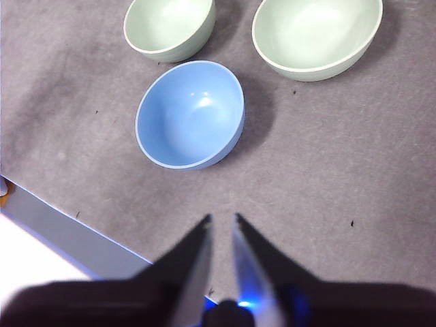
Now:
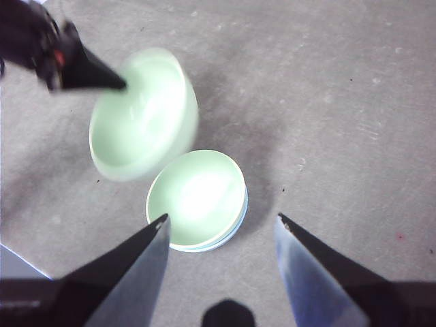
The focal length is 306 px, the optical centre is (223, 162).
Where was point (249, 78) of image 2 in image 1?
out of view
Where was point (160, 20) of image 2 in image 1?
out of view
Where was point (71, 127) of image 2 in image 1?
[68, 61]
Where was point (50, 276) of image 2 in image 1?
[60, 209]
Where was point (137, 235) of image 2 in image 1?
on the gripper
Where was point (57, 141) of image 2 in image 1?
[56, 78]
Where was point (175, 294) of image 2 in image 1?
[178, 217]
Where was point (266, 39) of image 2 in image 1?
out of view
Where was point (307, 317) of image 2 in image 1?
on the gripper
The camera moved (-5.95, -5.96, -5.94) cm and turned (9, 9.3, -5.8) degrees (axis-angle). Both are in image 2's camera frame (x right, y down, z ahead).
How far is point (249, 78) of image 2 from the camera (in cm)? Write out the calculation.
Same point in image 1: out of view, so can't triangulate
Estimated depth ~ 56.7 cm
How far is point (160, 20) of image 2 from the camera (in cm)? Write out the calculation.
Same point in image 1: out of view, so can't triangulate
Estimated depth ~ 69.1 cm
